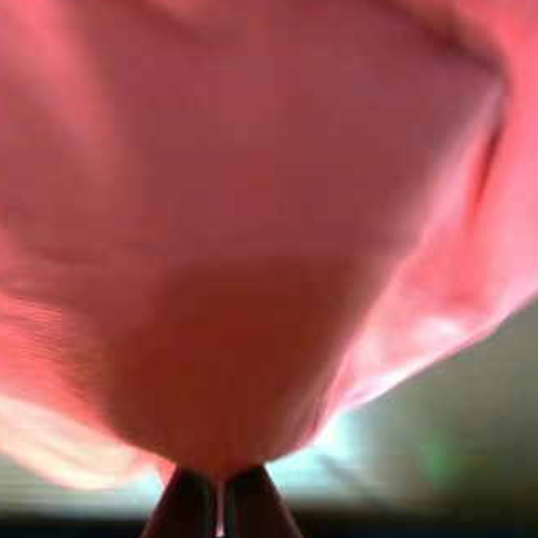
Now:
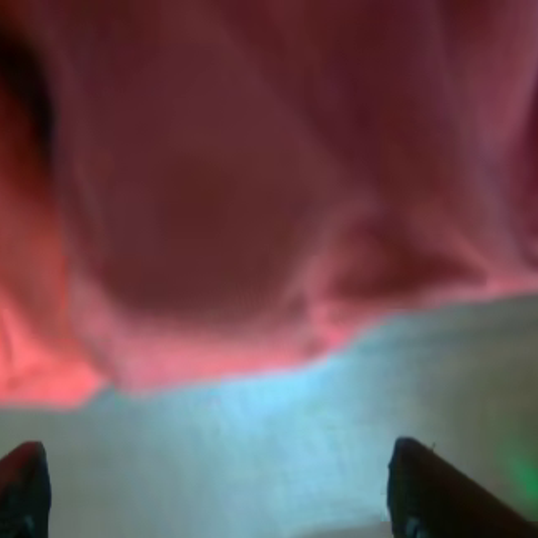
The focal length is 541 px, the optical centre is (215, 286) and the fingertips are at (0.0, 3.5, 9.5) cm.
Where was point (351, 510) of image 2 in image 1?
[311, 487]
